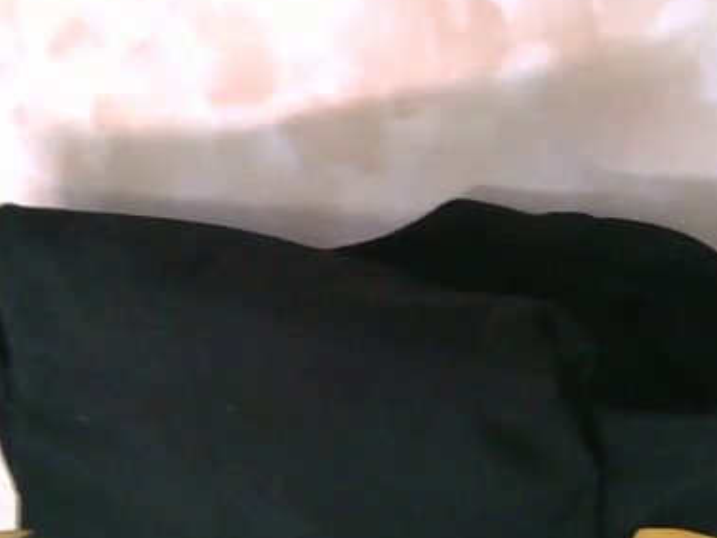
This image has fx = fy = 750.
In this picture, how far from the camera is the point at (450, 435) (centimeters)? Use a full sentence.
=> The range from the camera to the point at (450, 435) is 19.2 centimeters.
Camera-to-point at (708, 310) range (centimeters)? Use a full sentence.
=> The photo places the point at (708, 310) at a depth of 16.8 centimeters.
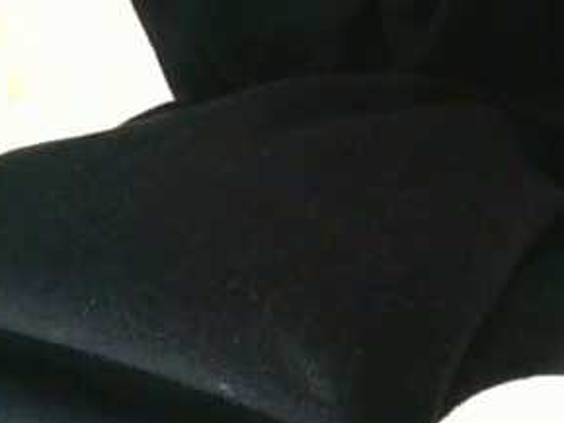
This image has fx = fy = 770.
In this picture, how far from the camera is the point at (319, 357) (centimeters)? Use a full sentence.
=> The range from the camera to the point at (319, 357) is 10.4 centimeters.
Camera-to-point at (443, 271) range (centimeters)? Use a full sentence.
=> The photo places the point at (443, 271) at a depth of 11.1 centimeters.
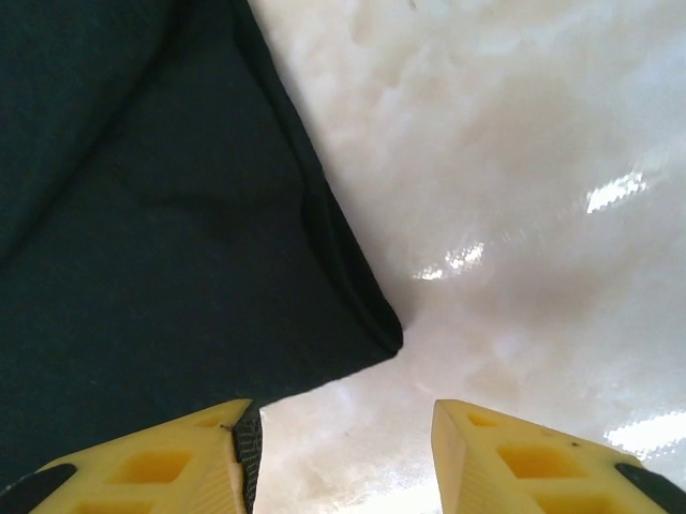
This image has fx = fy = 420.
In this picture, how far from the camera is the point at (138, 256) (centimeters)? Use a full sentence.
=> The range from the camera to the point at (138, 256) is 15.8 centimeters.
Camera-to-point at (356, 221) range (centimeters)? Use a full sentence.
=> The photo places the point at (356, 221) at a depth of 12.9 centimeters.
